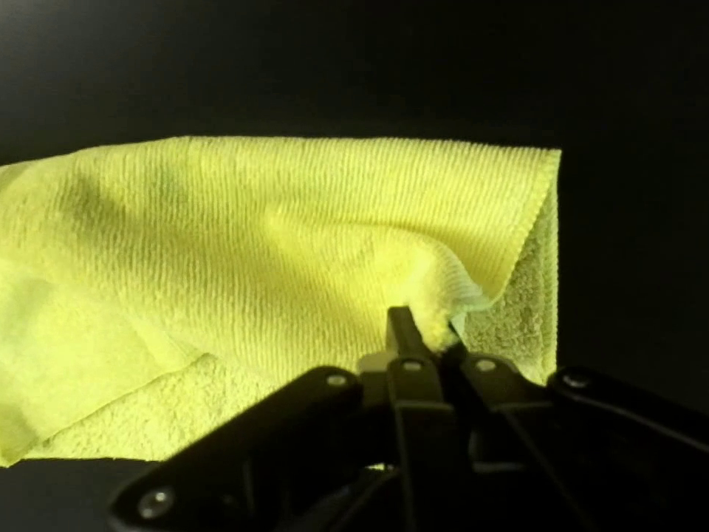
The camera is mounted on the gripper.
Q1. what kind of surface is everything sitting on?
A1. It's a plain, dark, nearly black surface.

Q2. camera to the surface at (x=557, y=61) distance pls
Answer in centimetres.
A2. roughly 17.0 centimetres

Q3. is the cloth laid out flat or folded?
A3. Folded over, a bit rumpled

Q4. How far back from the lens is the yellow microfibre cloth located at (x=199, y=244)? Answer in centimetres.
A4. roughly 18.9 centimetres

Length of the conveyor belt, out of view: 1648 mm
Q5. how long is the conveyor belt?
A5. 1648 mm

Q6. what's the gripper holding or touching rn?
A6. It's gripping part of a yellow cloth.

